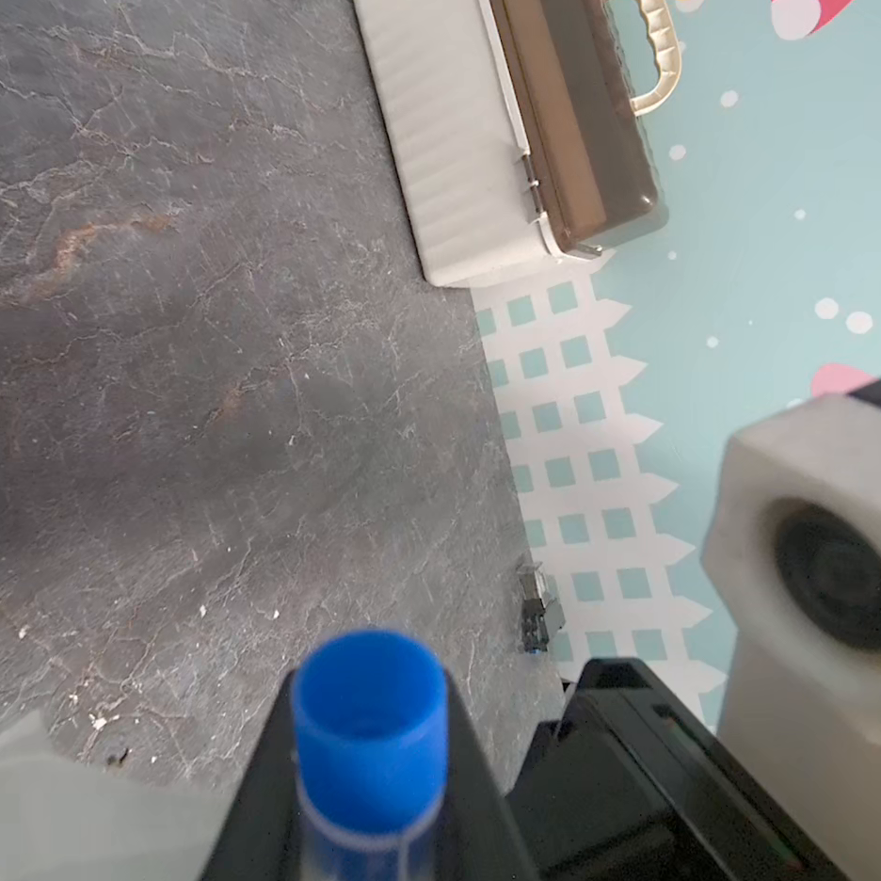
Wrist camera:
The outermost tube at column 367, row 699 width, in meters? Return JSON.
Answer:
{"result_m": 0.016}
Give me the depth of the outermost tube at column 367, row 699. Measure in meters. Return JSON.
Answer:
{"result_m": 0.065}
